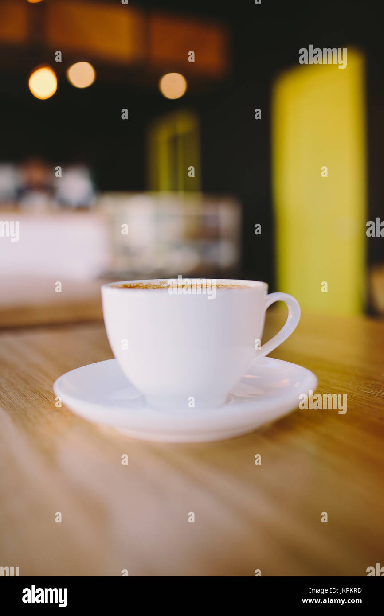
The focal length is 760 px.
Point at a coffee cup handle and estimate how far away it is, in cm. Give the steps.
Location: (288, 323)
Edges: (263, 356), (291, 295)
Size in pixels = √((291 − 263)² + (356 − 295)²) = 67 px
Actual size ≈ 4.2 cm
Depth = focal length × actual size / size in pixels = 760 × 4.2 / 67 = 47.6 cm
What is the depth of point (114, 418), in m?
0.387
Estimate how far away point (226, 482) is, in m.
0.363
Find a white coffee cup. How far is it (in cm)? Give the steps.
Location: (190, 336)
Edges: (110, 343), (295, 326)
Size in pixels = √((295 − 110)² + (343 − 326)²) = 186 px
Actual size ≈ 10.4 cm
Depth = focal length × actual size / size in pixels = 760 × 10.4 / 186 = 42.5 cm
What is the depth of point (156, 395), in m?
0.434
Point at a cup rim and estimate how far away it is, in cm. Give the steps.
Location: (166, 284)
Edges: (101, 286), (267, 283)
Size in pixels = √((267 − 101)² + (286 − 283)²) = 166 px
Actual size ≈ 10.0 cm
Depth = focal length × actual size / size in pixels = 760 × 10.0 / 166 = 45.8 cm
